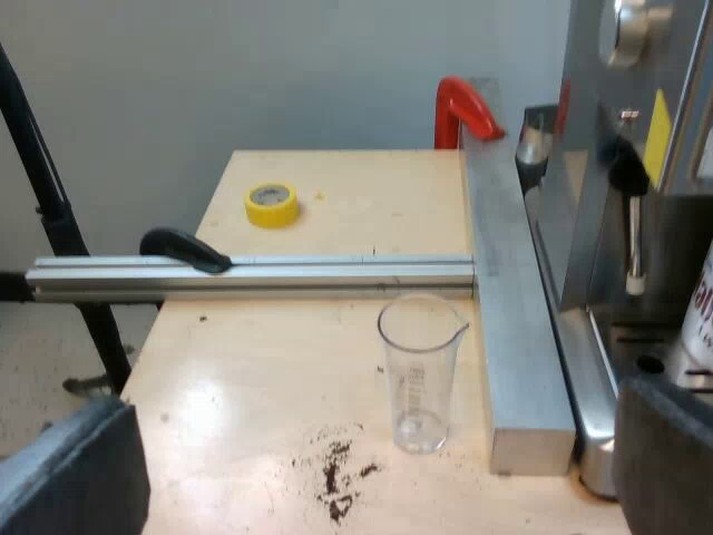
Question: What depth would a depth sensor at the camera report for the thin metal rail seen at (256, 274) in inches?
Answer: ~24.2 inches

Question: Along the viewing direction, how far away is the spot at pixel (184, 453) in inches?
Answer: ~19.4 inches

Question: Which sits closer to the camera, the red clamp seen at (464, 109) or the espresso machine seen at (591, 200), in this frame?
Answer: the espresso machine

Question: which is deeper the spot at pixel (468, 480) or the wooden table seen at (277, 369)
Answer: the wooden table seen at (277, 369)

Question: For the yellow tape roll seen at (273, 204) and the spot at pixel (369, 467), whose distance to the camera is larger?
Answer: the yellow tape roll seen at (273, 204)

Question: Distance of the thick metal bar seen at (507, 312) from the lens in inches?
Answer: ~20.4 inches

